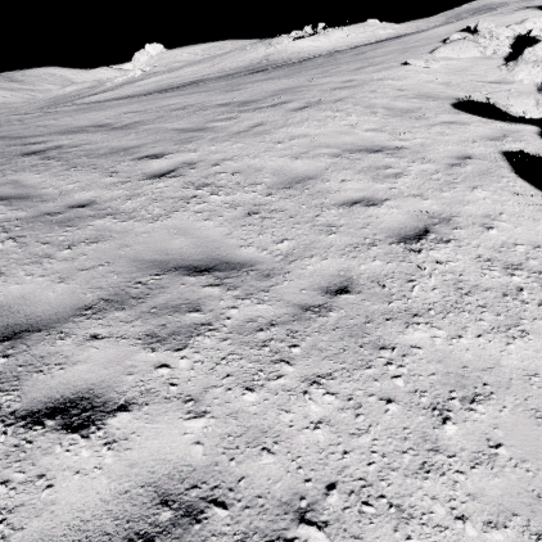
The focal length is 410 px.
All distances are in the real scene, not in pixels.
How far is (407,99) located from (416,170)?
4219mm

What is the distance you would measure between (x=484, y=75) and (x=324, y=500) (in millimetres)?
12418

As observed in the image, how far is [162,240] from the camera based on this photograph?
15.7 feet

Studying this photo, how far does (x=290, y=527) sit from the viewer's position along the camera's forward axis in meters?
1.93

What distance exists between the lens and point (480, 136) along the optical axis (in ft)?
24.0

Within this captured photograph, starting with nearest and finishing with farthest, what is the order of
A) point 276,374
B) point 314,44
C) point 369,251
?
point 276,374 < point 369,251 < point 314,44

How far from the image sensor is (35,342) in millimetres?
3175

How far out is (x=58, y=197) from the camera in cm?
636

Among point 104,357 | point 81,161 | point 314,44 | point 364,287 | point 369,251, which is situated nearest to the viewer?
point 104,357

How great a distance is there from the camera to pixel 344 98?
9.58m

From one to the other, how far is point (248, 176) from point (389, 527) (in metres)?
5.19

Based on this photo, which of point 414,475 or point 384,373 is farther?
point 384,373

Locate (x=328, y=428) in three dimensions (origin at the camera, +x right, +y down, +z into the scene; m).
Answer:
(0.35, 0.94, 2.41)

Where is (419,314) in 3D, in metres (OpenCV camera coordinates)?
(1.24, 0.36, 3.37)

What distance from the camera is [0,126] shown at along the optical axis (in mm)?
13451

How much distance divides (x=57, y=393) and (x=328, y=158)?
5299 mm

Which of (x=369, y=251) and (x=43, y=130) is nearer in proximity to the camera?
(x=369, y=251)

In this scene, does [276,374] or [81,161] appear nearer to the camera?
[276,374]

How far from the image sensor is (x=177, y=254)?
444 centimetres

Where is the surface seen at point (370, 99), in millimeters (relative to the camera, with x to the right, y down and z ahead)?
(2262, -3843, 9404)

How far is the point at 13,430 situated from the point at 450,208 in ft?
15.9

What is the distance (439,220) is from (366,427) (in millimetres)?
3130

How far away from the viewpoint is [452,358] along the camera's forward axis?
292cm
